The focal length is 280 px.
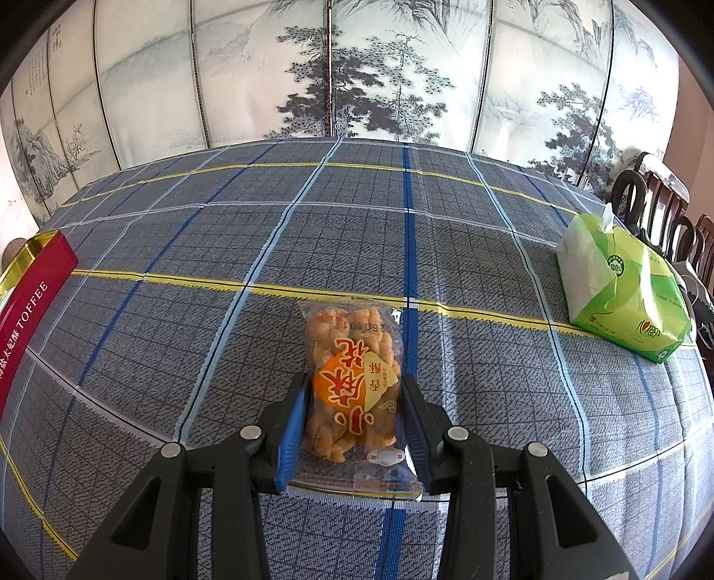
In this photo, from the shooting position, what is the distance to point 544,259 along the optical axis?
0.197m

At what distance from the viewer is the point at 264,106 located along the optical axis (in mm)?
689

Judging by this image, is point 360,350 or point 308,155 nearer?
point 360,350

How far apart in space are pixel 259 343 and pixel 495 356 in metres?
0.130

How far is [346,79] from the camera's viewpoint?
0.605m

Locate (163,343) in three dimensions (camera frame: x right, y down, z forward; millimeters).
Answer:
(-115, 21, 138)

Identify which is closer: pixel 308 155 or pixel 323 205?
pixel 323 205

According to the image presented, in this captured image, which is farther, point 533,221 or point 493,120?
point 493,120

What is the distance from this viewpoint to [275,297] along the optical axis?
163 mm

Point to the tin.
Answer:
[27,303]

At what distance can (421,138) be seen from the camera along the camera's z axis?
76.4 cm

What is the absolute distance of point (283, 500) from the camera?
0.091 meters

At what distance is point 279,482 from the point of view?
62 mm

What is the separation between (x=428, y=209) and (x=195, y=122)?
3.325 feet

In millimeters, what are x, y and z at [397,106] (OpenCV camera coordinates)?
(144, -630, 678)

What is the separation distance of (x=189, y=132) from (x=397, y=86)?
30.25 inches

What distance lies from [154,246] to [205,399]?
0.571 ft

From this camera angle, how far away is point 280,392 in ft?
0.409
